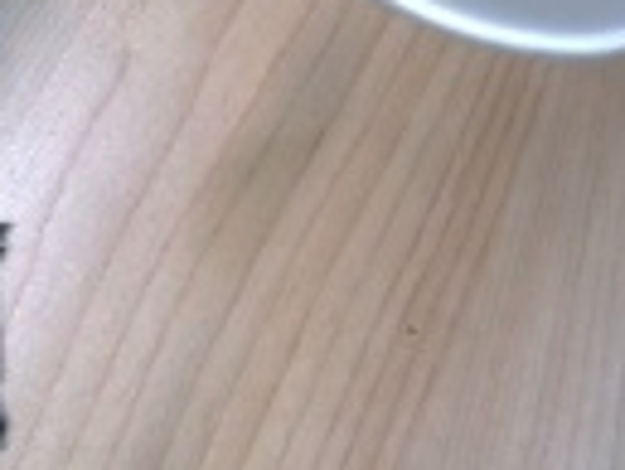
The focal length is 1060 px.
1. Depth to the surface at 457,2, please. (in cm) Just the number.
14.2
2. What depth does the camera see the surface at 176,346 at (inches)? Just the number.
7.4
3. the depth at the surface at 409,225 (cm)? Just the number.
21.1
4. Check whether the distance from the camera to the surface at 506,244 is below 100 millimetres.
No.
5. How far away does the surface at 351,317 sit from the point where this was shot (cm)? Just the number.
19.9
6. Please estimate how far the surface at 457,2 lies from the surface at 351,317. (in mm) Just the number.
75
